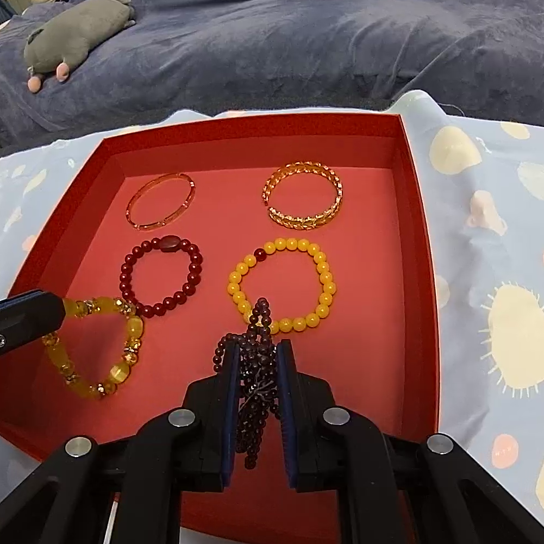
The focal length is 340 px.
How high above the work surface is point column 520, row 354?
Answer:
It's 0 mm up.
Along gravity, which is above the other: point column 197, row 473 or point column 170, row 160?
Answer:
It's point column 197, row 473.
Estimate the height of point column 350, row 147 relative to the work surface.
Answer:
It's 23 mm up.
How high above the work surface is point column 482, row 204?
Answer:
Its height is 21 mm.
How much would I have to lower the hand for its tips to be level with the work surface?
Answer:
I'd estimate 40 mm.
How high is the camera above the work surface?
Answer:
The camera is at 165 mm.
